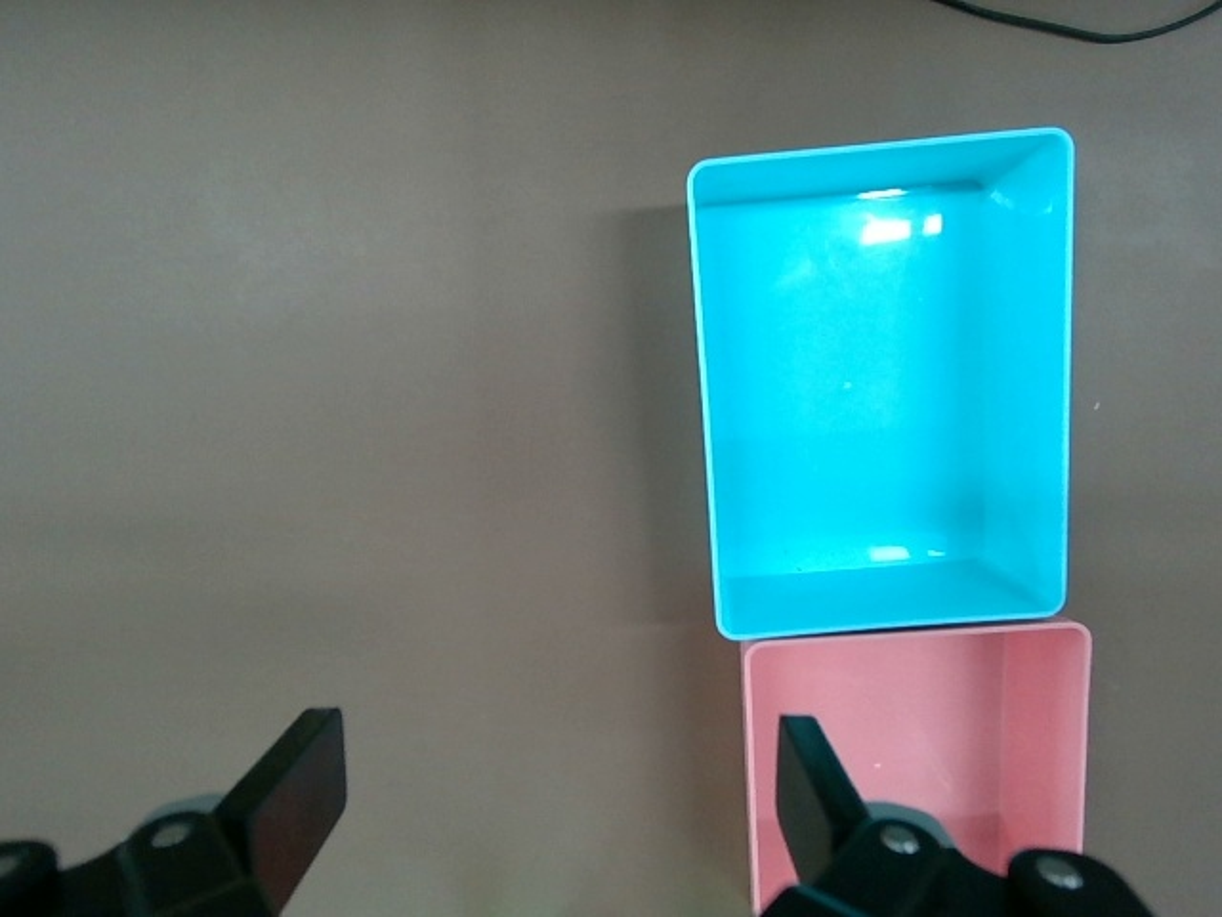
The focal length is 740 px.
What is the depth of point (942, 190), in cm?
55.5
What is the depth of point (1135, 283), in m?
0.562
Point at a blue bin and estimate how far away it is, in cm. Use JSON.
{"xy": [884, 281], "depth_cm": 56.8}
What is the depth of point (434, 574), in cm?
61.7
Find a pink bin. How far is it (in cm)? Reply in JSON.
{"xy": [951, 725], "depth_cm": 62.5}
